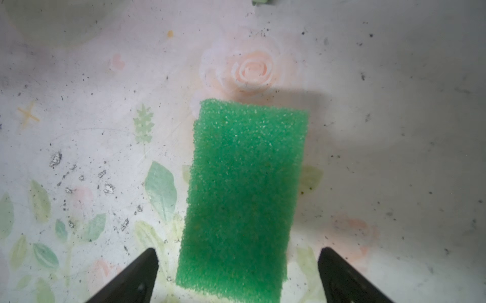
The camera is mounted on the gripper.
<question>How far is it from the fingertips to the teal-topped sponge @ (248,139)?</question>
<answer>0.064 m away.</answer>
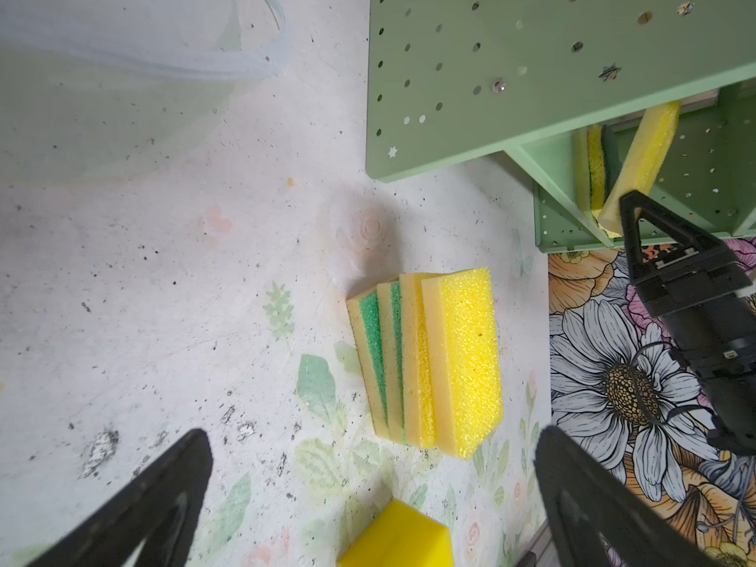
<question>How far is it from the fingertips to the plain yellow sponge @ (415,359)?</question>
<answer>0.150 m away.</answer>
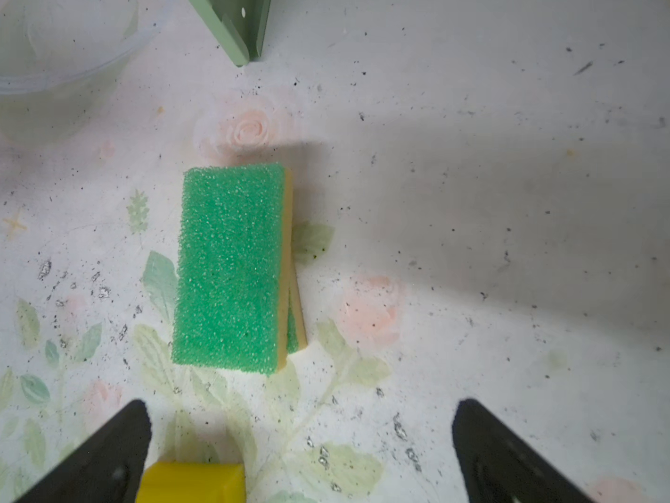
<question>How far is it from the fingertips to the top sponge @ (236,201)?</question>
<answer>0.130 m away.</answer>
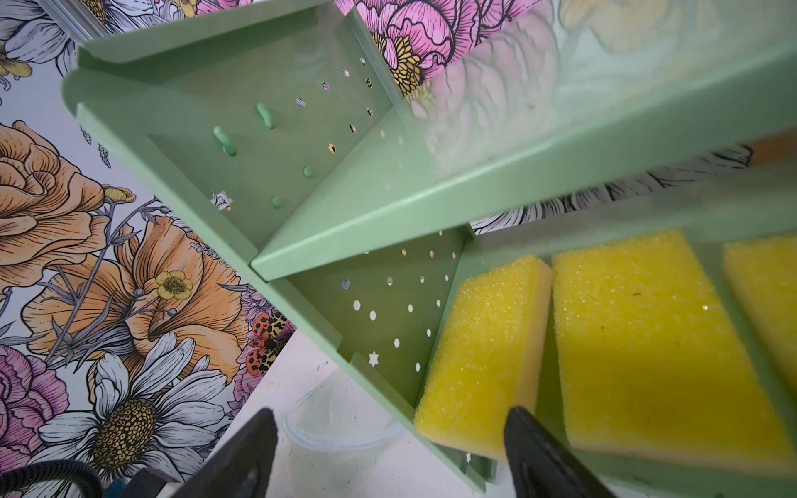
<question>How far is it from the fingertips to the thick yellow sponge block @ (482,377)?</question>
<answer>0.081 m away.</answer>
